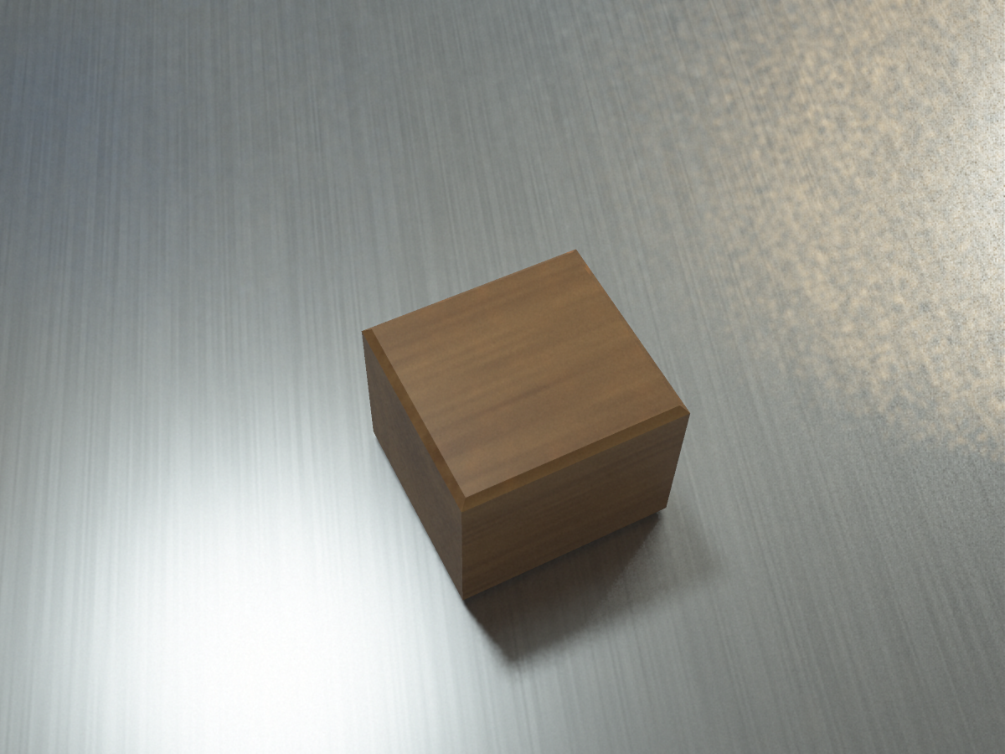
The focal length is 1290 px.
- the spot at (961, 513) depth value: 23 centimeters.
- the block at (523, 420) depth value: 20 centimeters.
- the spot at (985, 250) depth value: 27 centimeters.
- the spot at (308, 229) depth value: 27 centimeters.
- the spot at (749, 273) depth value: 26 centimeters.
- the spot at (506, 537) depth value: 21 centimeters.
- distance between the spot at (308, 229) and the block at (523, 420): 9 centimeters.
- est. distance the spot at (961, 513) to the spot at (749, 273): 6 centimeters.
